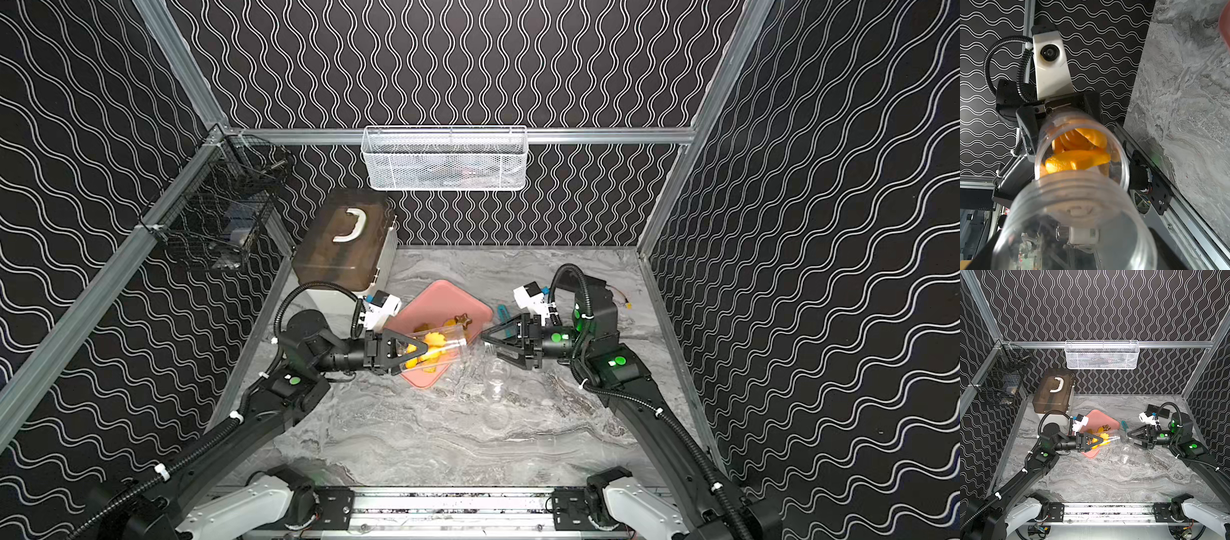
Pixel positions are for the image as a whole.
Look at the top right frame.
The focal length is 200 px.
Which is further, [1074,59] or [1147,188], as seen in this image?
[1074,59]

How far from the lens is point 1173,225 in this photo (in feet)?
1.571

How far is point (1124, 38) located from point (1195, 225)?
58.3 centimetres

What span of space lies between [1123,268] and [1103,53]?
28.35 inches

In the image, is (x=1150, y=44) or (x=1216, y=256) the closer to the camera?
(x=1216, y=256)

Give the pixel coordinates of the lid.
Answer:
[1073, 245]

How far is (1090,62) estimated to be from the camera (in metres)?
0.724

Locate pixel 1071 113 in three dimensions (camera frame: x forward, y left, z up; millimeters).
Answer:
(202, 25, 21)

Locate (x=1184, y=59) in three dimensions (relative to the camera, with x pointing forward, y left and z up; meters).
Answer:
(0.489, -0.209, 0.169)

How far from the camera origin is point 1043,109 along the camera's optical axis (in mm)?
239

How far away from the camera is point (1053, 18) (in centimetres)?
64.1

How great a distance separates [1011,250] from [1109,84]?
2.426 feet

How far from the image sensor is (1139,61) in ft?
2.515

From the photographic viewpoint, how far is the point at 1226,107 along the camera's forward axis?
1.243 ft

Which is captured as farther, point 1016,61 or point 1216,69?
point 1016,61

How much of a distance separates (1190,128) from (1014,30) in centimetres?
57.3

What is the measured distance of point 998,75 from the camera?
25.37 inches

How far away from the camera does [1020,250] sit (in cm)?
7.8
